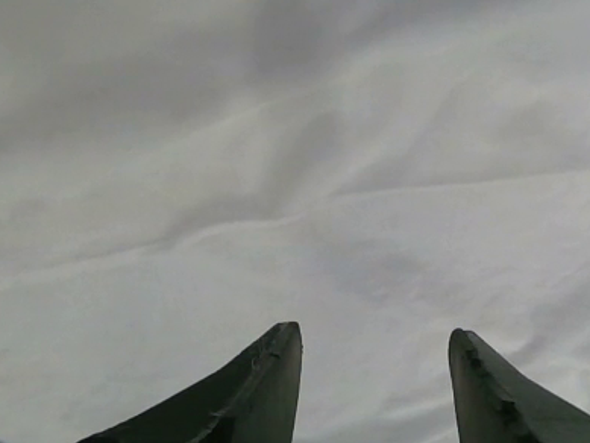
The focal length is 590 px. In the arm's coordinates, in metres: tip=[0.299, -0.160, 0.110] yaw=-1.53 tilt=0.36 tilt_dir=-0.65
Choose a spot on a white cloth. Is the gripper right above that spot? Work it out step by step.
White cloth: pixel (392, 120)
Where the gripper would land: (321, 182)
Offset right in the image: about 0.027 m
Offset up in the image: about 0.022 m
Image right, in the arm's axes = (cos(yaw), sin(yaw)) = (cos(-1.53), sin(-1.53)) = (0.041, -0.999)
Image up, in the arm's axes = (-sin(yaw), cos(yaw)) = (0.999, 0.041)
Move = offset right * image right + offset up * image up = 0.027 * (0.041, -0.999) + 0.022 * (0.999, 0.041) = (0.023, -0.026) m
Target = tip + move = (0.299, -0.160) + (0.023, -0.026) = (0.322, -0.186) m
Length of the move = sqrt(0.023^2 + (-0.026)^2) = 0.035 m
Lined up (within 0.02 m)? 0.035 >= 0.02, so no
